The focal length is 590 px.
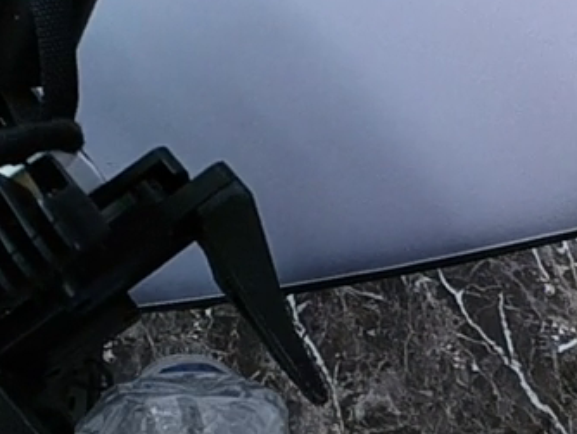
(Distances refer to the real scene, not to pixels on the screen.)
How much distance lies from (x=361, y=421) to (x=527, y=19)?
389 millimetres

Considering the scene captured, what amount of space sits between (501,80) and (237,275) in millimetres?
445

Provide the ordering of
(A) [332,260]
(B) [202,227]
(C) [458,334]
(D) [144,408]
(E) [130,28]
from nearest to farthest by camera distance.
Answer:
(D) [144,408] → (B) [202,227] → (E) [130,28] → (C) [458,334] → (A) [332,260]

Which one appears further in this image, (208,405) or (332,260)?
(332,260)

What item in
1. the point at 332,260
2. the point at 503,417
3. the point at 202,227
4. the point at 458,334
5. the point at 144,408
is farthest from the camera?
the point at 332,260

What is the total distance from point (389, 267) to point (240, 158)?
239 millimetres

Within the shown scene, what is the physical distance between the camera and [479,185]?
62.5 centimetres

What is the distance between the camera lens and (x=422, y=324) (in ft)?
1.86

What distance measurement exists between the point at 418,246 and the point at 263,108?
262 mm

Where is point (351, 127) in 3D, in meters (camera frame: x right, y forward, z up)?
(0.059, 0.542, 0.082)

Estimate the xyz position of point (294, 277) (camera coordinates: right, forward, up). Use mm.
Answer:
(7, 656, -67)

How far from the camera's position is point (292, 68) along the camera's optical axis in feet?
1.61

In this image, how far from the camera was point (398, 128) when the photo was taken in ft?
1.82

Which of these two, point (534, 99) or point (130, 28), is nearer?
point (130, 28)

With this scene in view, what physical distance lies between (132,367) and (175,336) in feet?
0.17

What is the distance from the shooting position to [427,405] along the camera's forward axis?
50.0 centimetres

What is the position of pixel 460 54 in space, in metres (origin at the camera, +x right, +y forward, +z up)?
(0.161, 0.515, 0.145)

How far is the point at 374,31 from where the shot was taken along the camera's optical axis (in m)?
0.48

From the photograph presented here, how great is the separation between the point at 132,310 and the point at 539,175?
543 millimetres

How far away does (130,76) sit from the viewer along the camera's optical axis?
0.47 metres

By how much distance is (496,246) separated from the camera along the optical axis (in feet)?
2.29

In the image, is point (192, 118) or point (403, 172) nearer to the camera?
point (192, 118)

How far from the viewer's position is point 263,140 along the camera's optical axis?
0.53 metres
